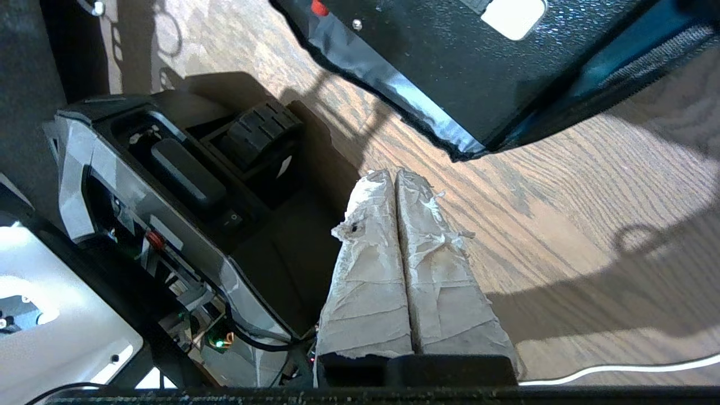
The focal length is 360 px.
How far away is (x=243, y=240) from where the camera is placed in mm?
413

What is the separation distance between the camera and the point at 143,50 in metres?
0.696

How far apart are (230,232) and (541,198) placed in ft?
1.178

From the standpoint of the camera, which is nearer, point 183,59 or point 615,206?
point 615,206

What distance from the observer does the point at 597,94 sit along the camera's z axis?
7.56 inches

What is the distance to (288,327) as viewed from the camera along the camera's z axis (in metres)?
0.453

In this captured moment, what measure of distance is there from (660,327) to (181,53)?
815mm

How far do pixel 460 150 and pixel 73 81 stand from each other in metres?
0.888

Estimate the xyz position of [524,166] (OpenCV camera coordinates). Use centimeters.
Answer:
(18.5, -4.4, 41.0)

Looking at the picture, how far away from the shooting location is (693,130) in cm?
30.7

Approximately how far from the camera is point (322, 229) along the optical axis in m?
0.561

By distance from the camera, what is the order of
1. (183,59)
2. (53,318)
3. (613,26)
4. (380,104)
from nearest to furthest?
1. (613,26)
2. (53,318)
3. (380,104)
4. (183,59)

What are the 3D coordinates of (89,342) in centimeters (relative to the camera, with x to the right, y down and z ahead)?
(-27.2, 13.7, 35.9)

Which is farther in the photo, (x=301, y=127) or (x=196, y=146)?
(x=301, y=127)

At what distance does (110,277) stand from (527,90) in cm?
49.0

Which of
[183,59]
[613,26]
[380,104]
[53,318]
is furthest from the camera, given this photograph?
[183,59]

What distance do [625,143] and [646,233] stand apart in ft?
0.340

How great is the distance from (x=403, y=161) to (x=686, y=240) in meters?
0.316

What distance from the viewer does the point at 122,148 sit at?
390mm

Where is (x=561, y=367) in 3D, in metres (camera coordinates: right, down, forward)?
(0.310, 0.251, 0.557)

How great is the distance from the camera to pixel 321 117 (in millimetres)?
531

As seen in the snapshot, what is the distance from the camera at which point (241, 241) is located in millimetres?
410
